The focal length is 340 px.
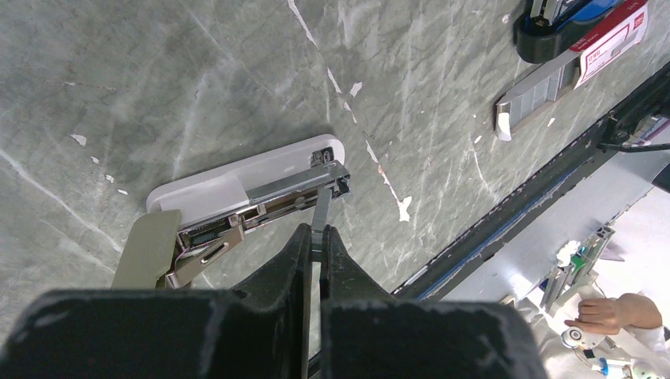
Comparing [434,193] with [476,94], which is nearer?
[476,94]

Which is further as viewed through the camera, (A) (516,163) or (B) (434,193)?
(A) (516,163)

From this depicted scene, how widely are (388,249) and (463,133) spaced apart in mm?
122

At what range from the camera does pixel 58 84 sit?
119mm

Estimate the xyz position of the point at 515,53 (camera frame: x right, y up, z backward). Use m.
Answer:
(0.127, 0.097, -0.238)

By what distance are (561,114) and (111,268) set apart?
39.0cm

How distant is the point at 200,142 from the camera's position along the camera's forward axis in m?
0.159

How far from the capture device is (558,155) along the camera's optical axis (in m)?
0.390

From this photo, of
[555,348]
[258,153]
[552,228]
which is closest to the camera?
[258,153]

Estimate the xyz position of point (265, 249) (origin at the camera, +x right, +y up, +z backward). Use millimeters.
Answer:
(-46, -38, -228)

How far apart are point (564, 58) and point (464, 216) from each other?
0.549 feet

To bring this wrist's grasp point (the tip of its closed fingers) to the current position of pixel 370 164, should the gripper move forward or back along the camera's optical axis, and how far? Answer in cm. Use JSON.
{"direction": "forward", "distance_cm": 8.1}

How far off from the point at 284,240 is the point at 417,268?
0.199m

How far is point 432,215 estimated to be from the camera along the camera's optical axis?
321mm

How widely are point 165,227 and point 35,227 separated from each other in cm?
5.7

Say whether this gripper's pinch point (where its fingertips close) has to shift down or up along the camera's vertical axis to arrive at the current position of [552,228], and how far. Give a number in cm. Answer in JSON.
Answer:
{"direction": "down", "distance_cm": 4.4}

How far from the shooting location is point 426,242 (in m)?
0.349

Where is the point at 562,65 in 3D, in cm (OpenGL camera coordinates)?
(17.1, 9.5, -25.3)

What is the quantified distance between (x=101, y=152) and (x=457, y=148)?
0.237 m

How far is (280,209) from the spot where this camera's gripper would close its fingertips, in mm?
32

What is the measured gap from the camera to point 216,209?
0.509 feet

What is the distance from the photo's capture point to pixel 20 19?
10.5 cm

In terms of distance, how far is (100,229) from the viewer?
0.525ft

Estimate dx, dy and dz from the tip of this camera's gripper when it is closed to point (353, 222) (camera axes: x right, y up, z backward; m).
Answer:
(0.021, -0.006, -0.112)

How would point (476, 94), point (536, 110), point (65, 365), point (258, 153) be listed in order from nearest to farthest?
point (65, 365) < point (258, 153) < point (476, 94) < point (536, 110)

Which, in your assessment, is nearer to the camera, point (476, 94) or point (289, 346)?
point (289, 346)

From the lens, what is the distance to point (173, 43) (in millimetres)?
129
